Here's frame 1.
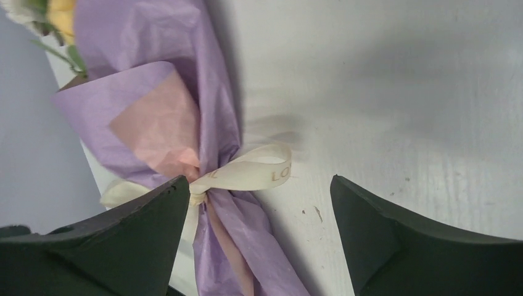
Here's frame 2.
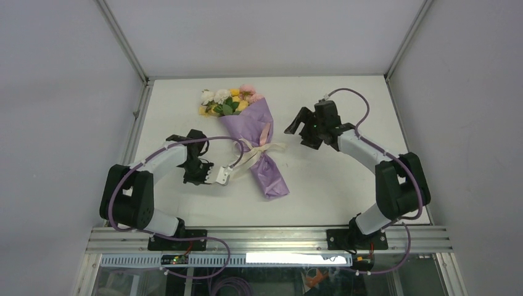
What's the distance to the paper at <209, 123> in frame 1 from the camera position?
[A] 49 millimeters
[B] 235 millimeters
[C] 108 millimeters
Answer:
B
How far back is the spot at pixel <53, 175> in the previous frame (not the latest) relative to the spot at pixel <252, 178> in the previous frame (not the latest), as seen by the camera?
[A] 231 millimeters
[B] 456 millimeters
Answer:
B
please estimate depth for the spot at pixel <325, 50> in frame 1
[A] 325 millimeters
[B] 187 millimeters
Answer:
B
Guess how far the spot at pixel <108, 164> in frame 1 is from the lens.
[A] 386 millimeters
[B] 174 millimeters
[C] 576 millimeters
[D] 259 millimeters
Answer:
D
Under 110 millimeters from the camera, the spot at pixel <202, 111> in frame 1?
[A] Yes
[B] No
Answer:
B
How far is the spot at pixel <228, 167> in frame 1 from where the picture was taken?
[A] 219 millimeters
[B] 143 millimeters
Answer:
A
